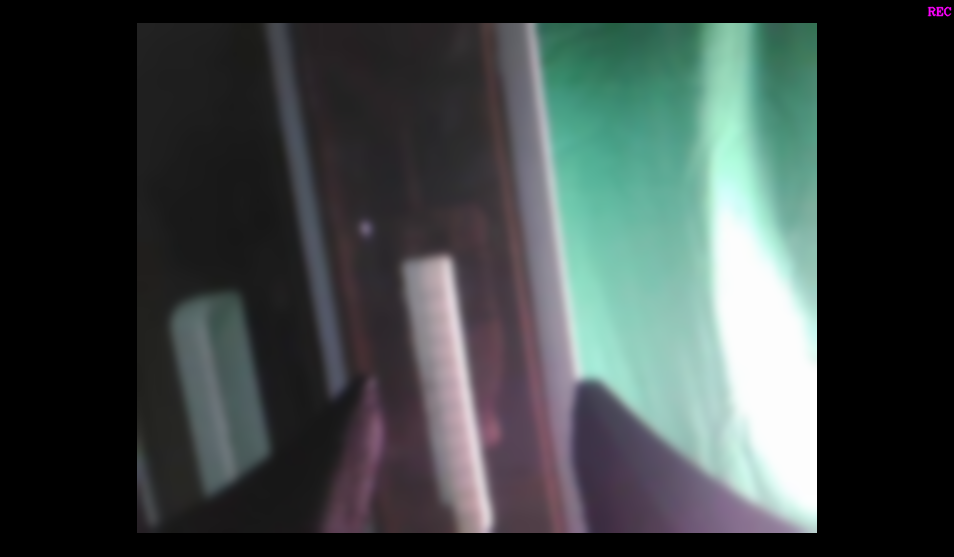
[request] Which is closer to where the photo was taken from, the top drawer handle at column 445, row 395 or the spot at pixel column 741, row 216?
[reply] top drawer handle at column 445, row 395
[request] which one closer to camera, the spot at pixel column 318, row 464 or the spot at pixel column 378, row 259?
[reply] spot at pixel column 318, row 464
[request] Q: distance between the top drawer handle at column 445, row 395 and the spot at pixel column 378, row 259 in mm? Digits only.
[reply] 64
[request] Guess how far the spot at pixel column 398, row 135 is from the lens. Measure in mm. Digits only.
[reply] 216
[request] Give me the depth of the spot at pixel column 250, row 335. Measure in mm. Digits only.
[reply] 224
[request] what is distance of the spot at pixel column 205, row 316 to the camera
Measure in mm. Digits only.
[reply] 196
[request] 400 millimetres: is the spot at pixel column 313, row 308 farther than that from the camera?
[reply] No.
